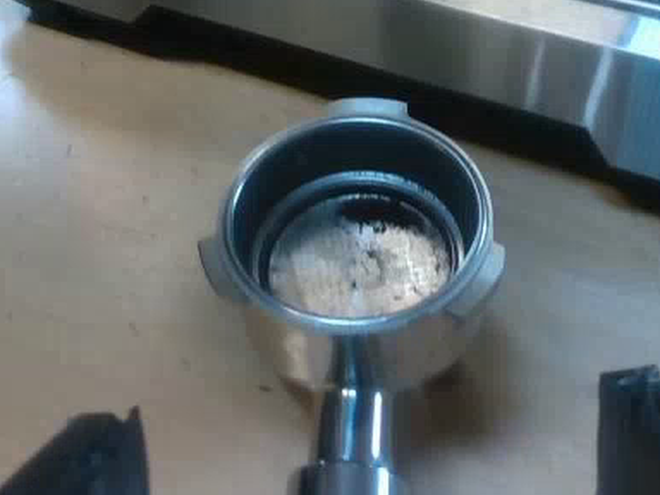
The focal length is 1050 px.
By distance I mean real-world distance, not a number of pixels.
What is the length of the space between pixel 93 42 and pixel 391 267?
0.649 ft

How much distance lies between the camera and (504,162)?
327 millimetres

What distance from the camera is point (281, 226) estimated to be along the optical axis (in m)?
0.243

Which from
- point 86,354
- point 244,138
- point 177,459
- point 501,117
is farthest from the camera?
point 244,138

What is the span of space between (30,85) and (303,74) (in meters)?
0.097

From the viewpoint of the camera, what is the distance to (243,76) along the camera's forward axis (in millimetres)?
366

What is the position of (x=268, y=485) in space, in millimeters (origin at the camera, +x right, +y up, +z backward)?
(-15, -57, -255)

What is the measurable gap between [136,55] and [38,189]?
0.235ft

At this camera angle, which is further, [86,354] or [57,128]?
[57,128]

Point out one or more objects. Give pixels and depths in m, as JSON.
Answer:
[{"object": "metal holder", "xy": [360, 256], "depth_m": 0.238}]

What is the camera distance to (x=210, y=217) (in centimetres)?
31.9

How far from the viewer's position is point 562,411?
263mm

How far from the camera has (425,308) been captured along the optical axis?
0.200 meters

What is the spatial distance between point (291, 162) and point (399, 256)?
0.033m

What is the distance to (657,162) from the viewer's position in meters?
0.289

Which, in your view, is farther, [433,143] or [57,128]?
[57,128]

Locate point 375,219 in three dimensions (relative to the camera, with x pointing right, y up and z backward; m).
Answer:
(0.011, 0.007, -0.244)

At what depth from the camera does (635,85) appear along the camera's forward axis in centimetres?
28.1
